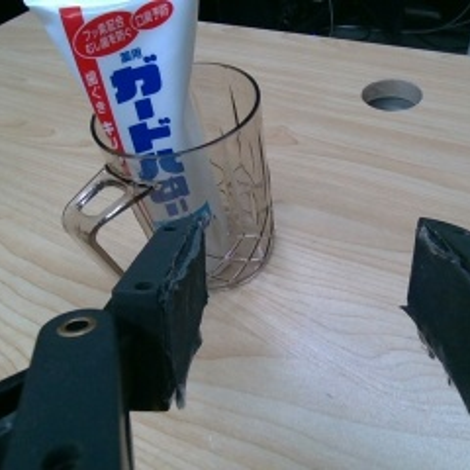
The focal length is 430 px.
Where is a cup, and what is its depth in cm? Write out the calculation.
Position in the image: (220, 163)
Edges: (94, 176), (269, 176)
Span in the image = 269 − 94 = 175 px
Physical span ≈ 7.9 cm
Distance = focal length × physical span ÷ span in the image = 430 × 7.9 ÷ 175 = 19.4 cm
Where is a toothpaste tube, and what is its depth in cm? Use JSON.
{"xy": [122, 40], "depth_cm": 15.1}
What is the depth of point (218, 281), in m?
0.238
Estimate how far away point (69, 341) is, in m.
0.063
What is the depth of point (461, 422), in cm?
18.4
